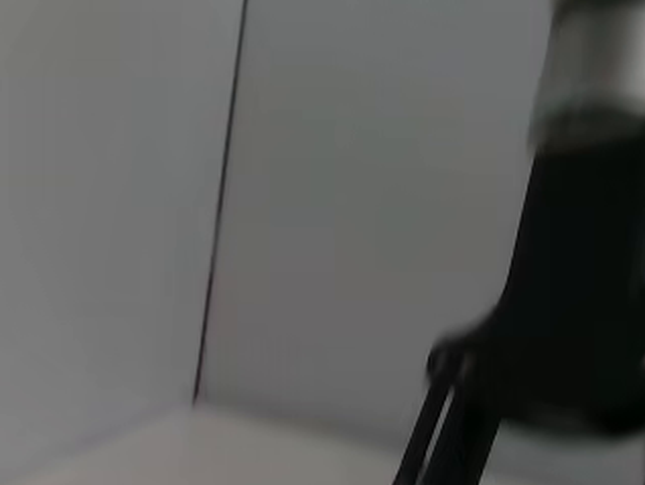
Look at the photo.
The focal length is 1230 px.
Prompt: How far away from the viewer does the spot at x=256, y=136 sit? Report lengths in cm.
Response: Approx. 93.2 cm.

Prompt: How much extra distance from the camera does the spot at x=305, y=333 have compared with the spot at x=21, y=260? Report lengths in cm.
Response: Approx. 22.8 cm.

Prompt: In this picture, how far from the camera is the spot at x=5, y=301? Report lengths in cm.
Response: Approx. 71.5 cm.

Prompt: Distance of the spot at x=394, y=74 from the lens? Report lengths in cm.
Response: Approx. 89.9 cm.

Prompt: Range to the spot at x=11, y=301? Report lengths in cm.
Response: Approx. 71.9 cm.

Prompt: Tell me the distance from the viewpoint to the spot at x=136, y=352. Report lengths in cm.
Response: Approx. 87.4 cm.

